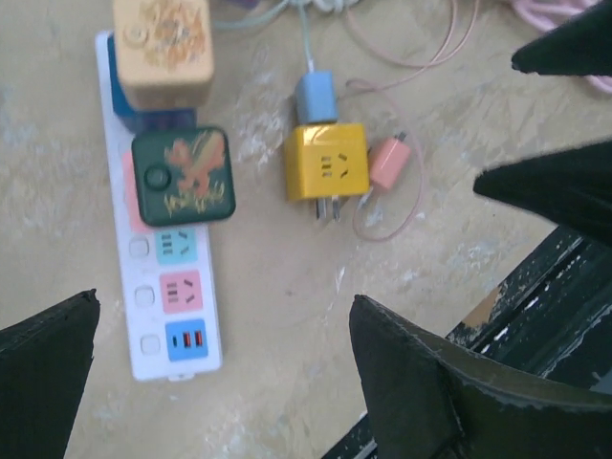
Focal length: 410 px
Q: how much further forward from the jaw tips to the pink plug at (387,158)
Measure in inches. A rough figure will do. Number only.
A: 8
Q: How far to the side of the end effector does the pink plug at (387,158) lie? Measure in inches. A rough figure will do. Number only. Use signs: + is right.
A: 5
